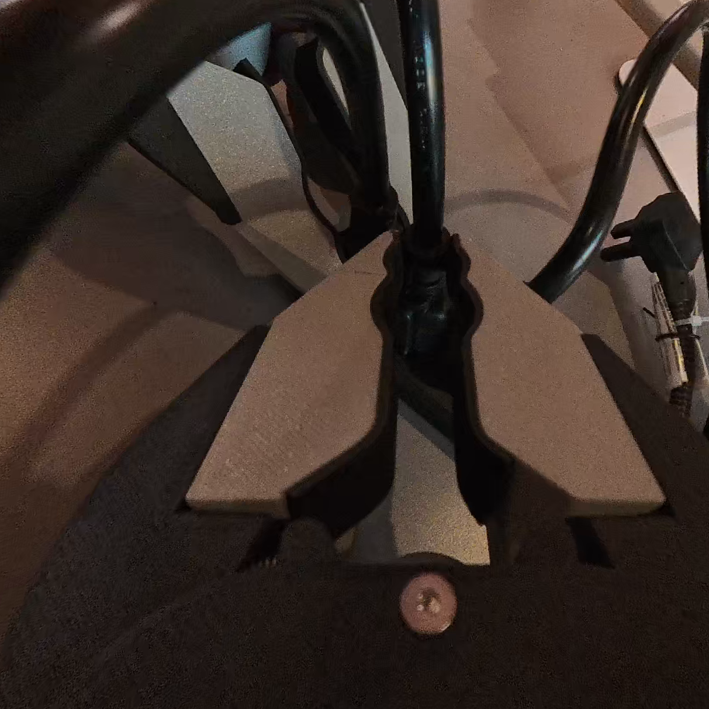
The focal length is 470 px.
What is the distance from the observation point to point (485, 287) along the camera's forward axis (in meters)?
0.10

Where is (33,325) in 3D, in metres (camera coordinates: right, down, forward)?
(-0.119, -0.014, 0.200)

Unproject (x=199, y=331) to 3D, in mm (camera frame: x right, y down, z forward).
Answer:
(-61, -12, 204)

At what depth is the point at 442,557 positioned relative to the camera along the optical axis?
0.18 m

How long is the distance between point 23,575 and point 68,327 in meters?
0.08

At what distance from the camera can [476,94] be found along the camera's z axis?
0.27m

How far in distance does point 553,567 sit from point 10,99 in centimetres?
7.0

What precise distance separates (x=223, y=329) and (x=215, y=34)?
161 millimetres

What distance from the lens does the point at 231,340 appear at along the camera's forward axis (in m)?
0.20

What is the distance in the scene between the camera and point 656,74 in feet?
0.33

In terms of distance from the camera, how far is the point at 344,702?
0.05m

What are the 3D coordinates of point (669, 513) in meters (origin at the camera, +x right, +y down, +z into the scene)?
(0.042, 0.021, 0.061)

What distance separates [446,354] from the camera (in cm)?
16.7

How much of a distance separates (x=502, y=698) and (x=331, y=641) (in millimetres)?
17

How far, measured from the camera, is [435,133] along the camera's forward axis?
0.10m

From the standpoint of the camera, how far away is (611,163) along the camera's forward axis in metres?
0.10
